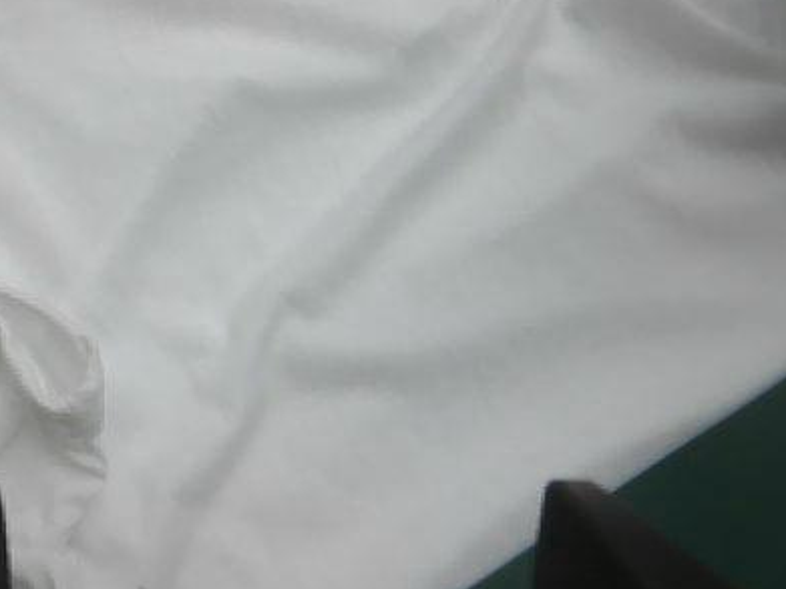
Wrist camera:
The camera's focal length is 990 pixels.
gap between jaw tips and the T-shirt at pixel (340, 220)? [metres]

0.245 m

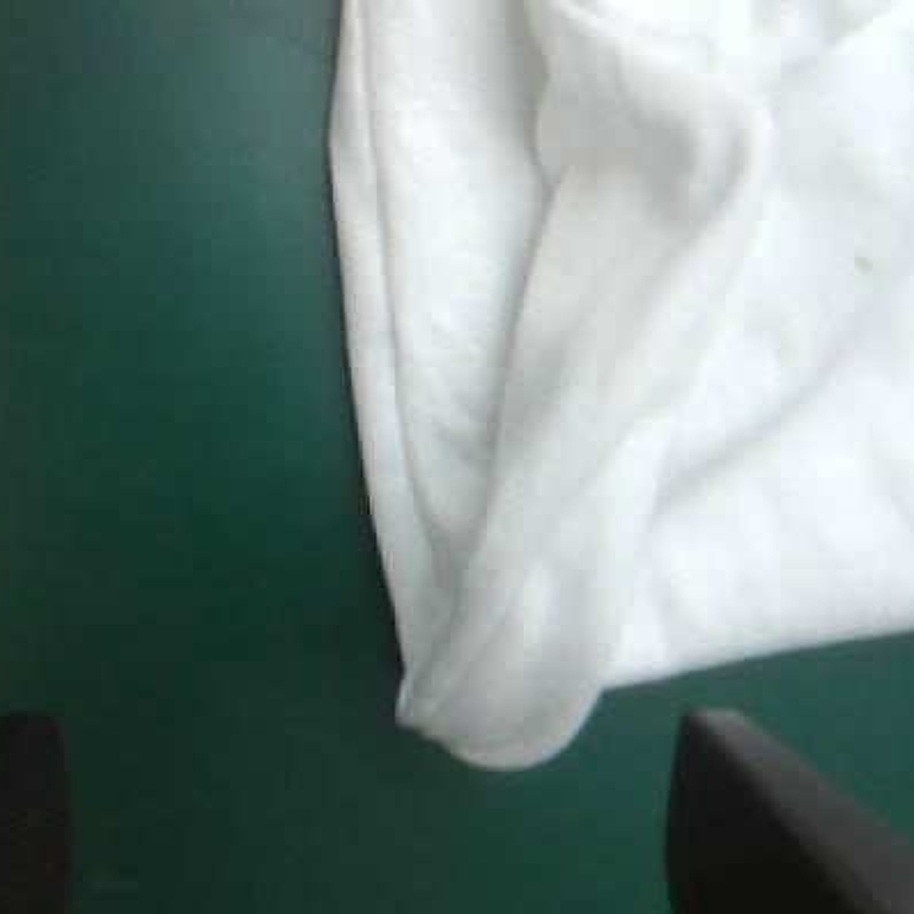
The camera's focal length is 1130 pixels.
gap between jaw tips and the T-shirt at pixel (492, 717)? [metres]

0.051 m

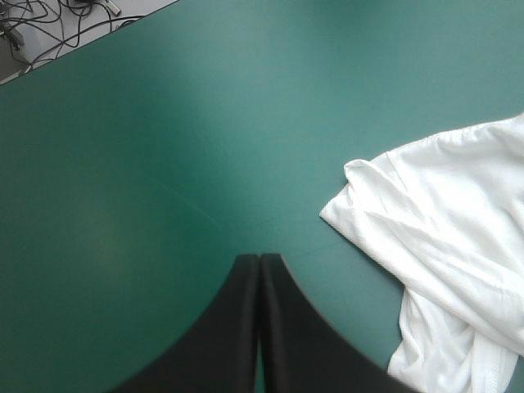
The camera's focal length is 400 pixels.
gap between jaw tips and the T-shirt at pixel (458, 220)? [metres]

0.285 m

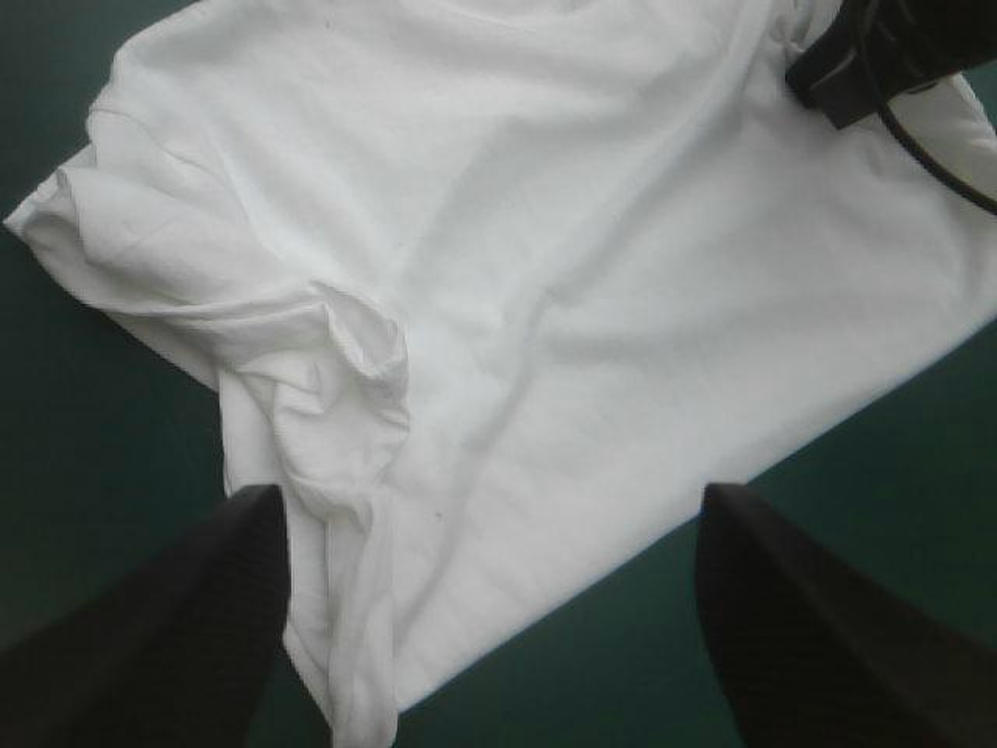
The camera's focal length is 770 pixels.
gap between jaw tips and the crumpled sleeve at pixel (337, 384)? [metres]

0.205 m

